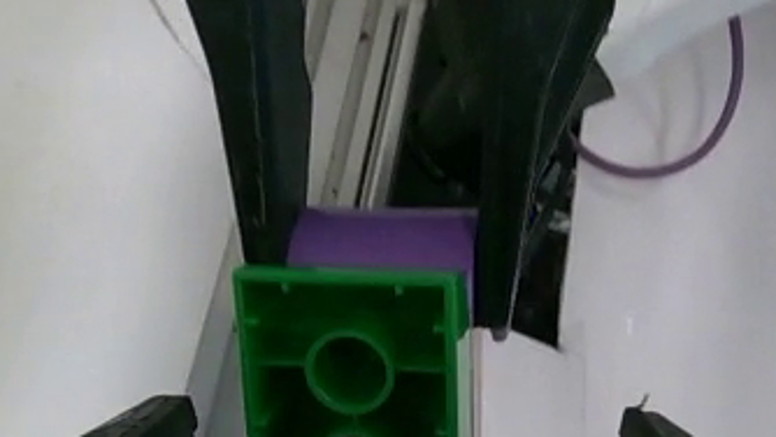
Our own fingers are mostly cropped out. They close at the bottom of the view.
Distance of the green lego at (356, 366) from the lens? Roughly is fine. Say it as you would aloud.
fourteen centimetres
